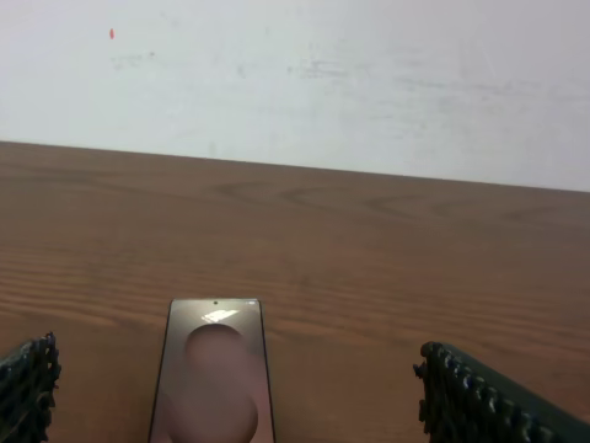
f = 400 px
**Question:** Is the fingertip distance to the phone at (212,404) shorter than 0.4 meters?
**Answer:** yep

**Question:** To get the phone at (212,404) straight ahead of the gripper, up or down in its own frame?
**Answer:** down

